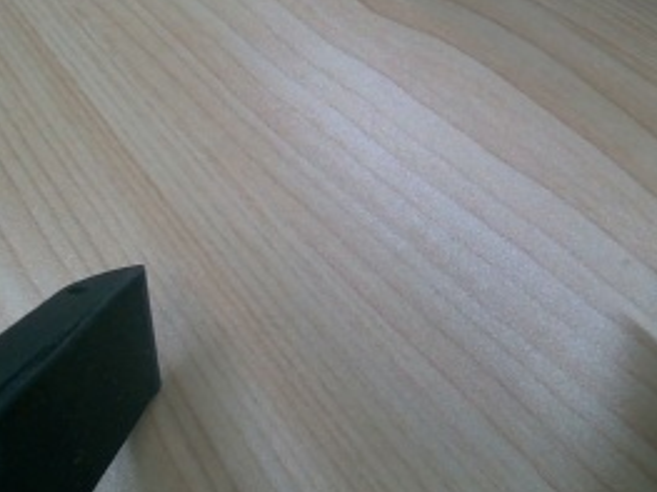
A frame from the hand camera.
How far from the camera would you say pixel (243, 56) is?
a) 6 in b) 9 in
Answer:
a
Range to pixel (298, 445)?
a) 2 in b) 4 in
Answer:
b
So how far away from us is pixel (493, 415) in this picture?
a) 6 in b) 4 in
Answer:
b
Next, the distance between pixel (213, 41) and pixel (493, 415).
a) 7 in b) 5 in
Answer:
b
How far is pixel (116, 96) from me, looking through this camera?
a) 8 in b) 5 in
Answer:
b
What is the Euclidean distance between pixel (525, 98) and pixel (243, 56)?
a) 3 in b) 1 in
Answer:
a
Need depth of pixel (525, 98) from the camera.
a) 1 in b) 5 in c) 11 in d) 3 in
Answer:
b
If I drew a straight line from pixel (191, 141) to pixel (116, 96), how long would it be? Round it.
Answer:
1 in
